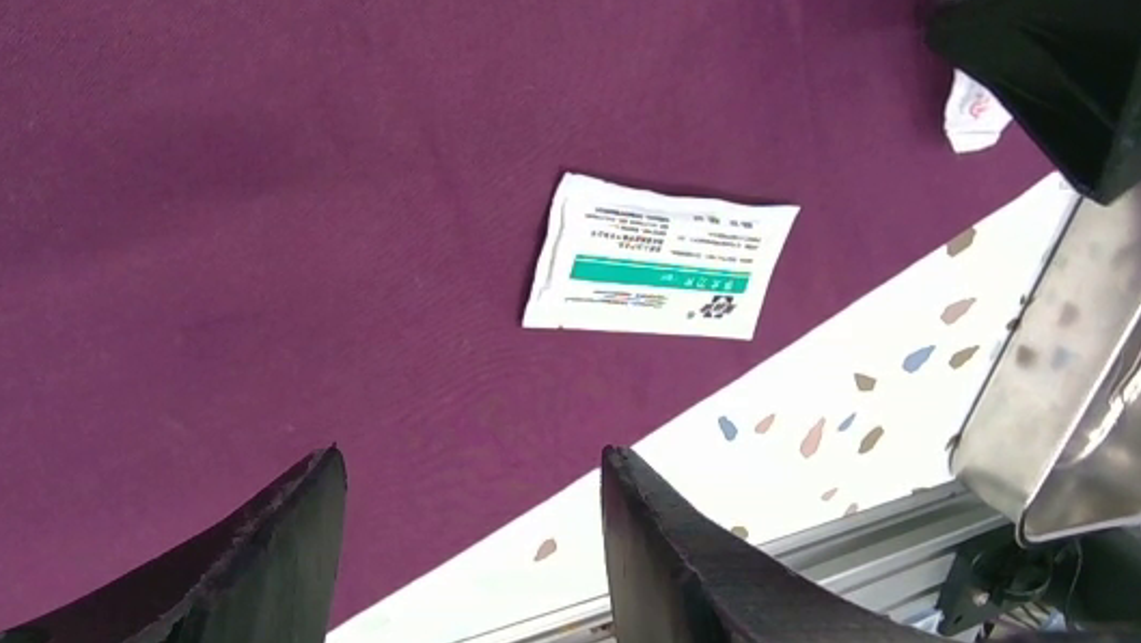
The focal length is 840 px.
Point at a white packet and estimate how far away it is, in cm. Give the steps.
Location: (633, 257)
Opposite edges: (650, 332), (670, 197)
Span in pixels = √((670 − 650)² + (332 − 197)²) = 136 px
True span ≈ 4.5 cm
Distance = focal length × true span / span in pixels = 840 × 4.5 / 136 = 27.8 cm
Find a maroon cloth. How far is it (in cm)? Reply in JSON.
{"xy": [212, 89], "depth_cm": 18.6}
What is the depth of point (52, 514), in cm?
21.6
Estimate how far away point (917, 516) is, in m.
0.432
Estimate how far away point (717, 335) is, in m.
0.289
